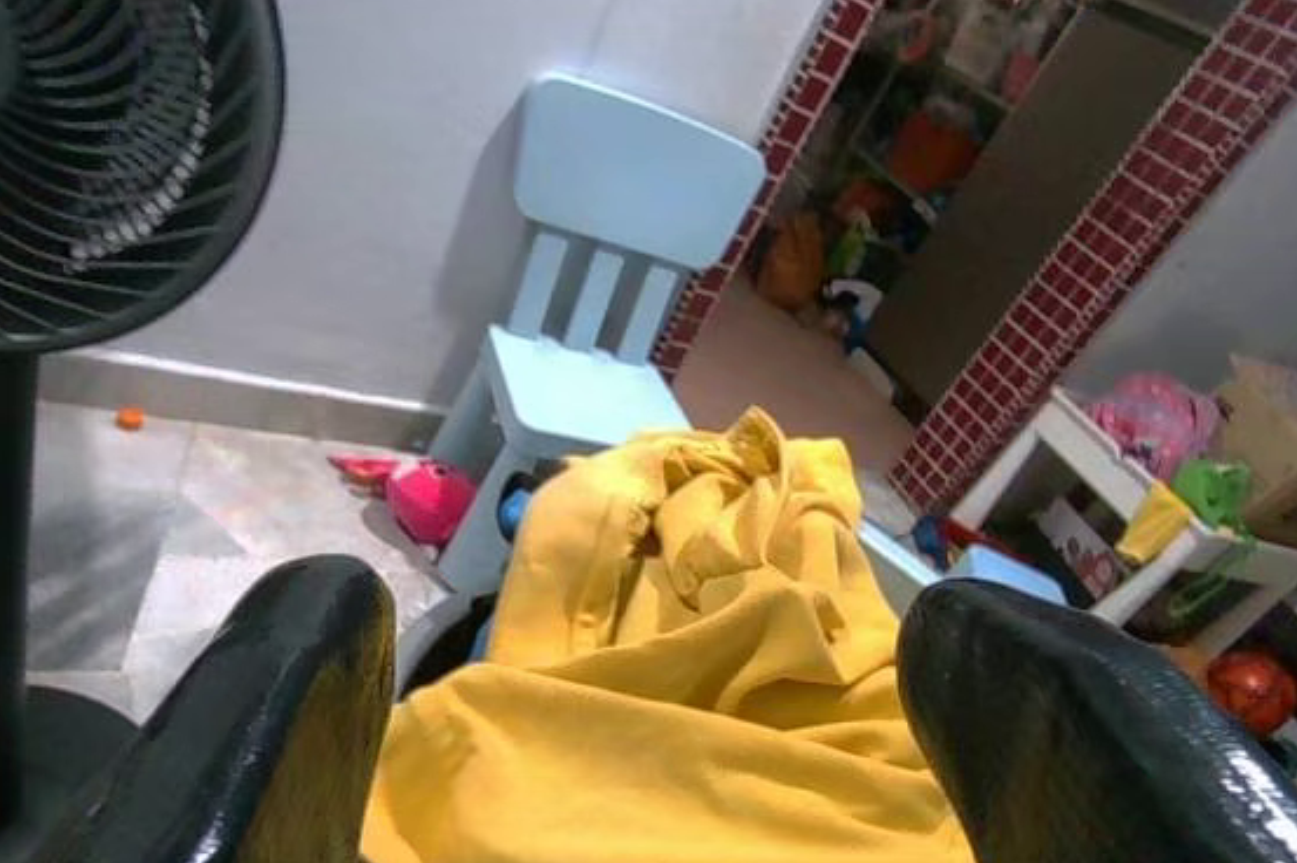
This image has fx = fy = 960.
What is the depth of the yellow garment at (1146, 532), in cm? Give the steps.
Actual size: about 13.9 cm
Endpoints: (1125, 557), (1177, 497)
Size in the image = sqrt((1177 - 1125)^2 + (557 - 497)^2) = 79 px
Depth = focal length * actual size / size in the image = 960 * 13.9 / 79 = 168.9 cm
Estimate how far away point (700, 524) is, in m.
0.38
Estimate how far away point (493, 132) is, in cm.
125.1
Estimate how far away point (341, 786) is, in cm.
8.3
